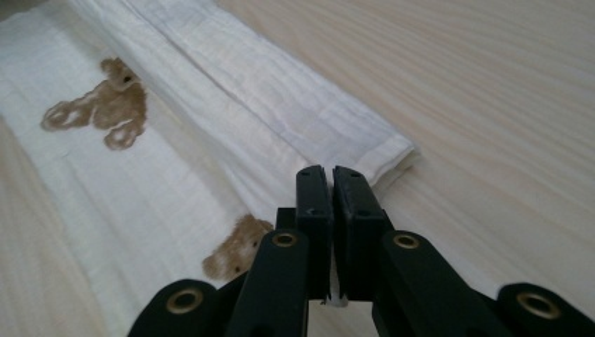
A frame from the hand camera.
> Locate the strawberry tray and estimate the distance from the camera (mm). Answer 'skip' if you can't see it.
skip
> From this vantage point, how far off is the spot at x=138, y=294? Reply in plain English.
Along the camera's viewing axis, the spot at x=138, y=294 is 136 mm out.
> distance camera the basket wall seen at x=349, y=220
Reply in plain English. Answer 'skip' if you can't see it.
skip
> Give me the range from the camera to the spot at x=20, y=76. Reply in plain English.
The camera sees the spot at x=20, y=76 at a depth of 211 mm.
> Point to the cloth, then give the depth in mm. Answer 'skip' if you can't see it.
x=232, y=90, 181 mm
